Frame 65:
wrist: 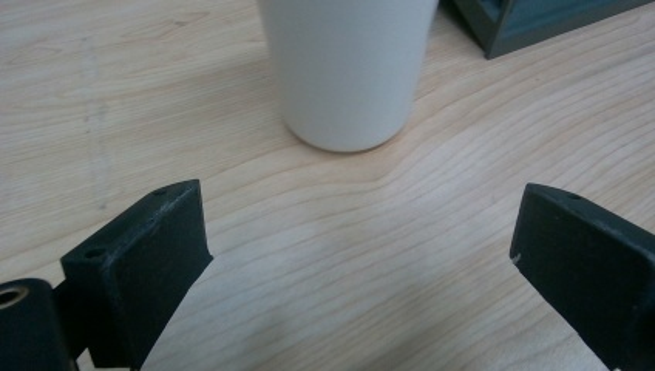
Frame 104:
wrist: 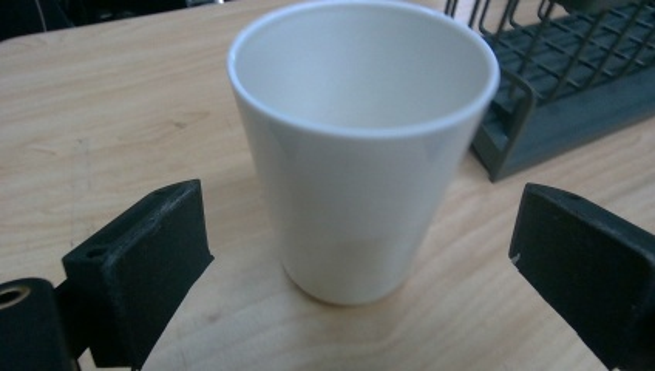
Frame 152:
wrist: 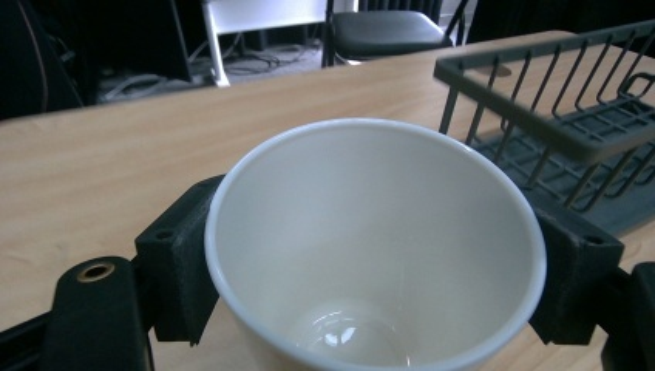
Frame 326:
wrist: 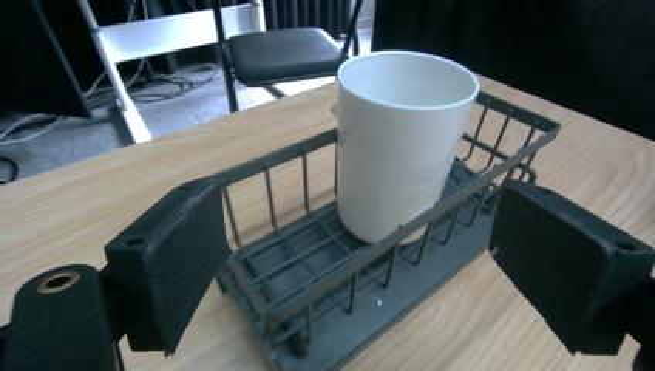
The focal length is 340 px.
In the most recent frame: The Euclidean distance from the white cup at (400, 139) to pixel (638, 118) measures 1.260m.
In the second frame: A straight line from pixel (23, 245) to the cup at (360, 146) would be 0.194m long.
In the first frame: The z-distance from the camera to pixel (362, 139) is 0.153m.
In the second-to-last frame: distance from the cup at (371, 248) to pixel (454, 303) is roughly 0.032m
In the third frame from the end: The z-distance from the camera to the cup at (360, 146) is 0.076m.
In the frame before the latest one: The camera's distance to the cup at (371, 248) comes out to 0.112m.
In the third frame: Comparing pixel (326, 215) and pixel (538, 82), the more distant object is pixel (538, 82).
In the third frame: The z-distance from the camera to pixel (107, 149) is 0.286m.
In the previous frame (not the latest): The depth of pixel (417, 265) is 0.103m.
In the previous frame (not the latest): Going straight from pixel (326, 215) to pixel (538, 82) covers 0.427m.
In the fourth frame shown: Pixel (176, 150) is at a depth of 0.380m.
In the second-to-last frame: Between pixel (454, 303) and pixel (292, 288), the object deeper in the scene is pixel (292, 288).
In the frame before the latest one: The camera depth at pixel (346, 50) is 1.008m.
